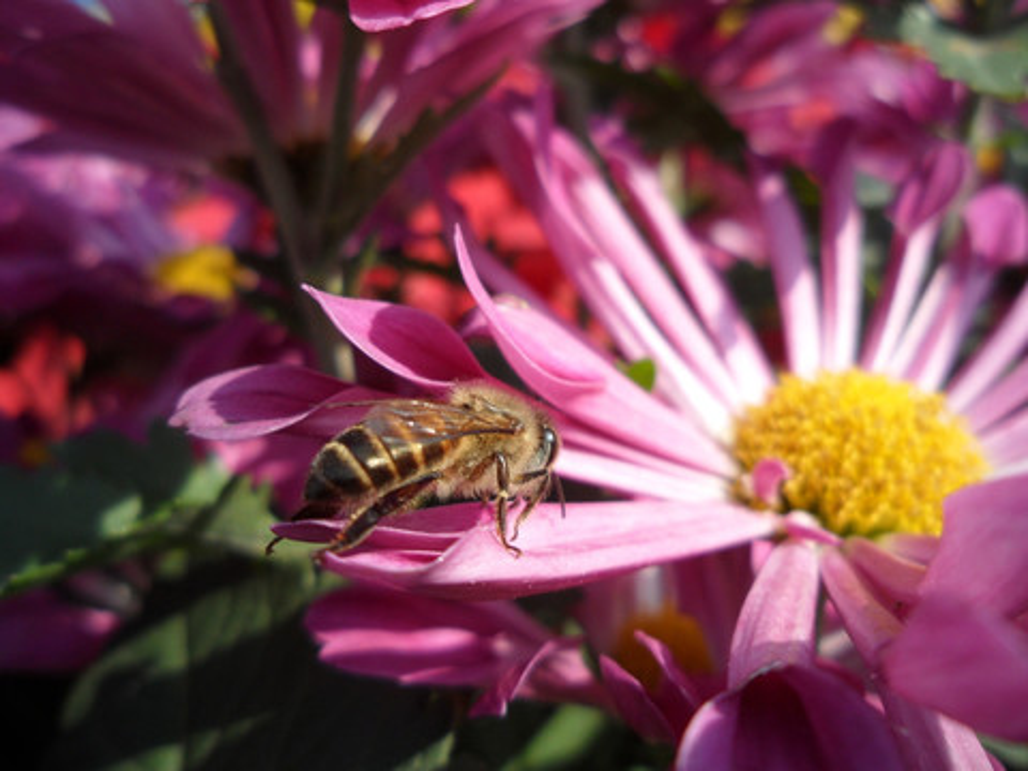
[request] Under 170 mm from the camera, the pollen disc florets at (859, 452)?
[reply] Yes
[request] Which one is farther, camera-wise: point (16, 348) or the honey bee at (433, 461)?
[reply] Point (16, 348)
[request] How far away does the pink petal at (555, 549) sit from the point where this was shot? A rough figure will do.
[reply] 67 mm
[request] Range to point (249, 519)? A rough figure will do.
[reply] 77 mm
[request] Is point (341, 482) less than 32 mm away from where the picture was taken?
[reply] No
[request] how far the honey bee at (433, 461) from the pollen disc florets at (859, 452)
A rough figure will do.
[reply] 28 mm
